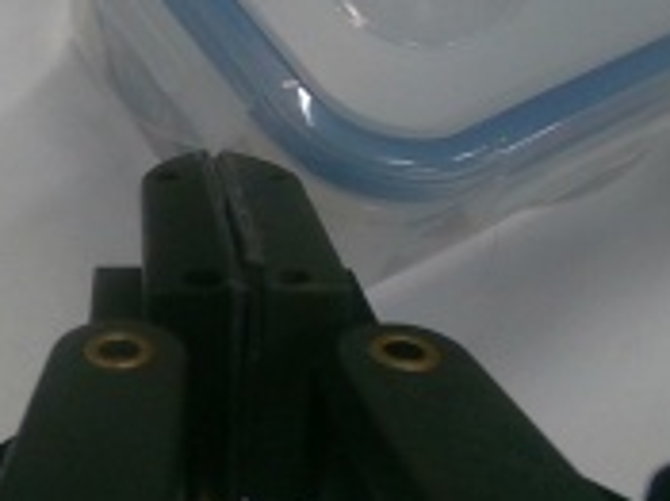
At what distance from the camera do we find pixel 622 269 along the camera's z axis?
6.86 inches

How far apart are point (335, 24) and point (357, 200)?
2.5cm

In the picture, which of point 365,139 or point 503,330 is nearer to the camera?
point 365,139

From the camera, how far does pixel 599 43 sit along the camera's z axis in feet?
0.417

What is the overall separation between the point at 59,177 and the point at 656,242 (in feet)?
0.386

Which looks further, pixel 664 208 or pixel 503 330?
pixel 664 208

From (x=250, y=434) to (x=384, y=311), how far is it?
0.070 meters

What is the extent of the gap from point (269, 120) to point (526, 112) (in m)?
0.036

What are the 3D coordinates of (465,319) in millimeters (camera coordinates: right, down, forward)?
(22, 12, 157)

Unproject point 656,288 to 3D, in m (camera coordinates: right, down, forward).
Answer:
(0.060, 0.007, 0.175)

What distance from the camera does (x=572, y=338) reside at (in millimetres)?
162

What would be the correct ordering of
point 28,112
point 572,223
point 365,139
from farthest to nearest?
point 572,223, point 28,112, point 365,139

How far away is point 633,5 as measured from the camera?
13.3 centimetres

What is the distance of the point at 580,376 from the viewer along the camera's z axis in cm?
15.8

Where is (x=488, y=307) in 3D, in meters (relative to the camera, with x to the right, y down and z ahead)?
(0.026, 0.010, 0.160)

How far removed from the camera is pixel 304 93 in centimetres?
11.1

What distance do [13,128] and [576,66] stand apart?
3.73 inches

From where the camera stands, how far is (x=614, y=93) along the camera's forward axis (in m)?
0.124

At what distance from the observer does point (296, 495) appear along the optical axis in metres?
0.084

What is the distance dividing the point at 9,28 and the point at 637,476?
14.1 centimetres

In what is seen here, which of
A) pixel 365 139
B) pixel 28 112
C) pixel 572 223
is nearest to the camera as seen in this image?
pixel 365 139

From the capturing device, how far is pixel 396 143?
112 mm
